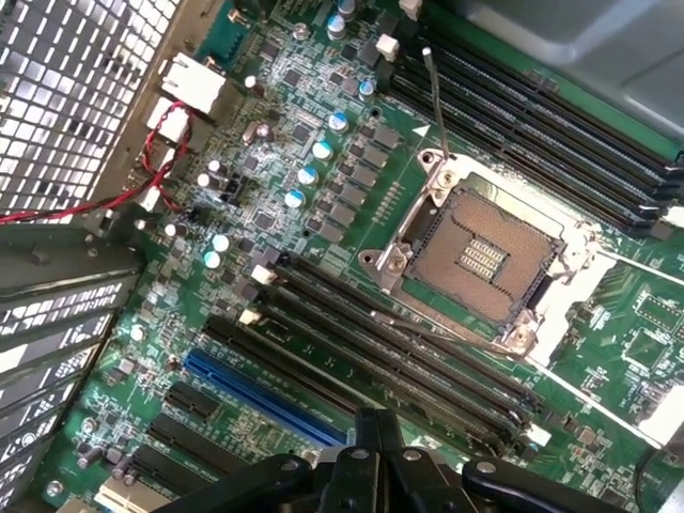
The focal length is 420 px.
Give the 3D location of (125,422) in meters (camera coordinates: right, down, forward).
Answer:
(-0.115, 0.086, 0.222)

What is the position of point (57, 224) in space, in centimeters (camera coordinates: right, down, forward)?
(-11.5, -1.5, 16.9)

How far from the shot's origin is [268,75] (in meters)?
0.203

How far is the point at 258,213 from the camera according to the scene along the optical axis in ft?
0.685

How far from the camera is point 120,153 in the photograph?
179mm

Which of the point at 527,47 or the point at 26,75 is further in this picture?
the point at 527,47

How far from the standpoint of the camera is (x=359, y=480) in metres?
0.091

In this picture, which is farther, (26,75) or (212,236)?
(212,236)

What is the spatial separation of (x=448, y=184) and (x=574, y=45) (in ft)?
0.250

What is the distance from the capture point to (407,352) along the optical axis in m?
0.206

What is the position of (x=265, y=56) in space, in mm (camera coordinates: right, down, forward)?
(-36, -99, 201)

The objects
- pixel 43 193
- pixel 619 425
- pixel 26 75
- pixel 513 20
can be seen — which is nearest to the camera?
pixel 26 75

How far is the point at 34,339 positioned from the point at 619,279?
255mm

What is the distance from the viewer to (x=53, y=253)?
169 mm

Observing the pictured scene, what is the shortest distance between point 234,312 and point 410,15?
0.161m

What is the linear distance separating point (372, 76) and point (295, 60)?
0.124 feet

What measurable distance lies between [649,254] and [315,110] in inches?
6.87

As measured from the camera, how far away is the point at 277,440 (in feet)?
0.718

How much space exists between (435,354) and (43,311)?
0.169 m

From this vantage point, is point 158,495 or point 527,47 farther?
point 158,495

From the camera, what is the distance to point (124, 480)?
213mm

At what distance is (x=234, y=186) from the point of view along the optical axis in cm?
20.0

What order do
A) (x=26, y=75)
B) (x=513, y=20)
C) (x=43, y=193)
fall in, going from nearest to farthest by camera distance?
1. (x=26, y=75)
2. (x=43, y=193)
3. (x=513, y=20)
